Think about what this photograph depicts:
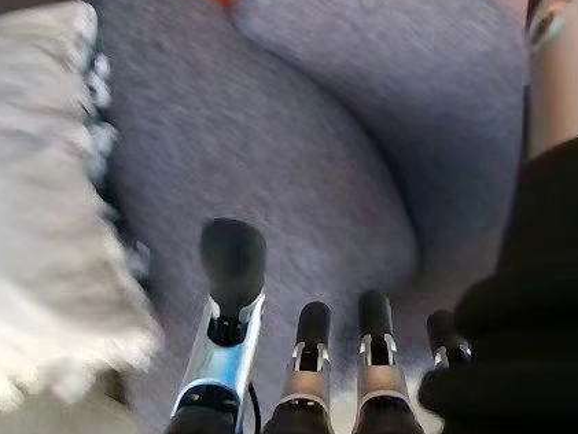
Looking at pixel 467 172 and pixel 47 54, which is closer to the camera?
pixel 47 54

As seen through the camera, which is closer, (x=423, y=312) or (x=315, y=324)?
(x=315, y=324)

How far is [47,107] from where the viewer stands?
0.46 meters

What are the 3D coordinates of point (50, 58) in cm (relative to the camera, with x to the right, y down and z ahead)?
(-24.7, -16.7, 48.1)

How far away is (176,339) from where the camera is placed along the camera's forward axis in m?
0.42

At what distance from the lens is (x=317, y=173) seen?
25.26 inches

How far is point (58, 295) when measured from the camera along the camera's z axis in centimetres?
38.9

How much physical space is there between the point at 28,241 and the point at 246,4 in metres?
0.47

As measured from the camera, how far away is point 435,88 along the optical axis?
31.83 inches

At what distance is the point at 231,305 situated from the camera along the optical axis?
0.318ft

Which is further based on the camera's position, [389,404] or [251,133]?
[251,133]

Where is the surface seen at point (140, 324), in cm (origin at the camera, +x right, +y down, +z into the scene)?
(-13.2, 9.8, 40.8)

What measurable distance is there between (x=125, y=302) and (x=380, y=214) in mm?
465

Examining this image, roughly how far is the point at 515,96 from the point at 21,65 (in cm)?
78.0

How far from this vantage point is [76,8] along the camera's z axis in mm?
517

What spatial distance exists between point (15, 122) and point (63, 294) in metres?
0.18

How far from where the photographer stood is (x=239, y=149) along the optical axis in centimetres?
53.5

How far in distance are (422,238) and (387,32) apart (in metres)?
0.40

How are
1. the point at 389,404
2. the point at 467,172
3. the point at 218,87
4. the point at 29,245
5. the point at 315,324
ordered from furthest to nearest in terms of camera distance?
the point at 467,172 → the point at 218,87 → the point at 29,245 → the point at 315,324 → the point at 389,404

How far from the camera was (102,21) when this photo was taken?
52.9cm

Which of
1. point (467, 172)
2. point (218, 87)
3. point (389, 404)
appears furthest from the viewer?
point (467, 172)

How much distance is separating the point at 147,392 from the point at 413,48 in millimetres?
698

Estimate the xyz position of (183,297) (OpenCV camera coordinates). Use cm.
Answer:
(-9.9, 7.8, 42.7)
